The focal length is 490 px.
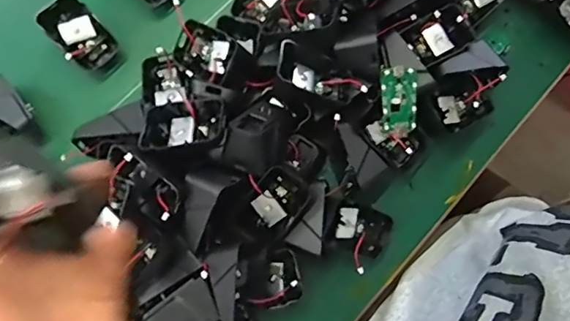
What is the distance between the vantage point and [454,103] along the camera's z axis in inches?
18.19

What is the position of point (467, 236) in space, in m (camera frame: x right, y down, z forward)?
(0.178, 0.074, 0.469)

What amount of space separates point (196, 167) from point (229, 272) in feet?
0.297

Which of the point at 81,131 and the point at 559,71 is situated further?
the point at 559,71

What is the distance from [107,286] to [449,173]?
329mm

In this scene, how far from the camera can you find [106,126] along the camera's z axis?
0.432 metres

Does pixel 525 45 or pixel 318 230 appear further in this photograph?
pixel 525 45

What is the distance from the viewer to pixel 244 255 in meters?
0.418

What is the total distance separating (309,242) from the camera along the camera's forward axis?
1.371 feet

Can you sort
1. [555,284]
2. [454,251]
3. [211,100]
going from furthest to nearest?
[454,251] > [211,100] > [555,284]

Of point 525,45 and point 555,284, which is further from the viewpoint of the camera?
point 525,45

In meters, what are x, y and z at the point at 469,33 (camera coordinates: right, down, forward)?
(0.177, -0.122, 0.456)

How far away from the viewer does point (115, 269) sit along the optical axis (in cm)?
26.1

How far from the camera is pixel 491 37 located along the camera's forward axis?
0.492 metres

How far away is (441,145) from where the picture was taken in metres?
0.462

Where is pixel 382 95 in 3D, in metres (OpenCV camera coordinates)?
(0.088, -0.059, 0.436)

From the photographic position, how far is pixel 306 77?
16.59 inches

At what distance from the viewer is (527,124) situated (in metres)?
1.198

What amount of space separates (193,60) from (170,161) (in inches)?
3.89

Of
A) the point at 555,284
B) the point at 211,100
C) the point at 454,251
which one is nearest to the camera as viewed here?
the point at 555,284

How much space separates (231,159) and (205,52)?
0.340 ft

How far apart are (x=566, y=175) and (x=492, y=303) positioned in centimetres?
107.8
